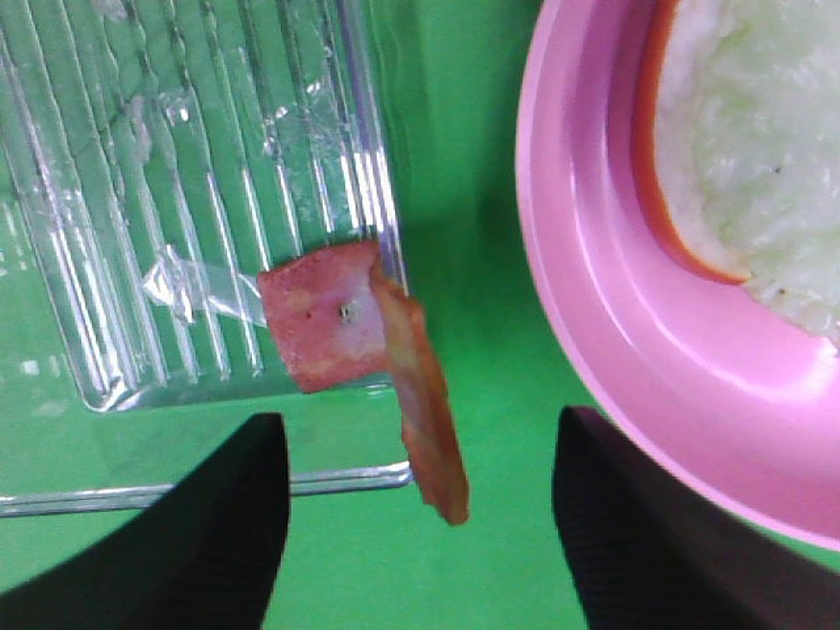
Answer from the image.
[request] Compute the lateral displacement of the plate at (725, 393) from the center of the fingertips.
a. right: 3 inches b. left: 3 inches
[reply] a.
[request] How much further along its pointing direction must the tool tip go to reach the level of the plate at (725, 393)?
a. 9 inches b. 2 inches c. 1 inch d. 5 inches
[reply] b.
